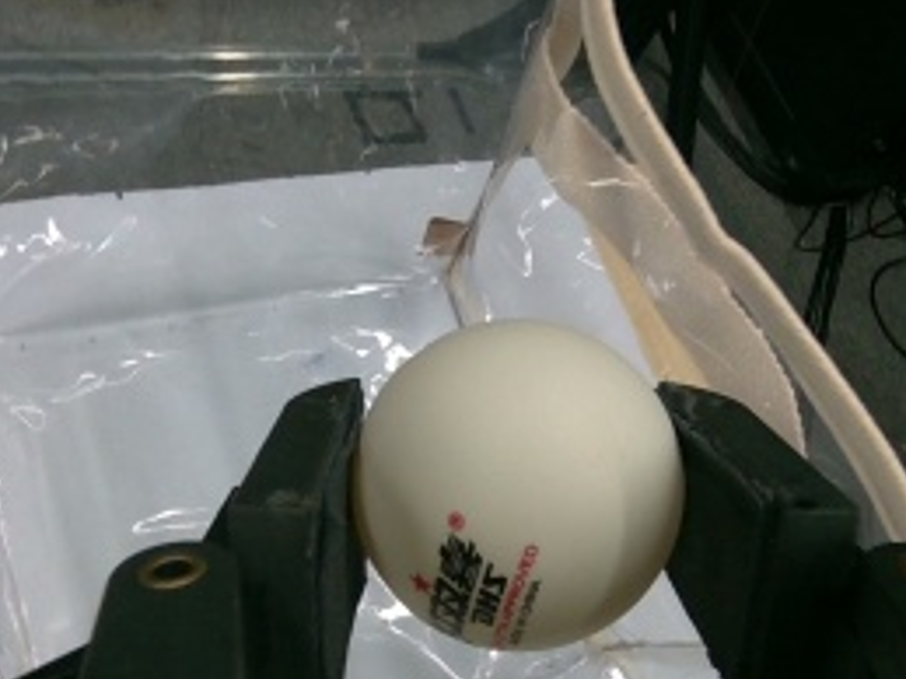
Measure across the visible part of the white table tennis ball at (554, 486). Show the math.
Actual size ≈ 3.6 cm
Endpoints: (358, 486), (680, 486)
Size in the image = 680 - 358 = 322 px
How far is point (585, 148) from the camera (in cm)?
22.1
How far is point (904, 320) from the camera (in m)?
1.460
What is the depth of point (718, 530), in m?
0.079
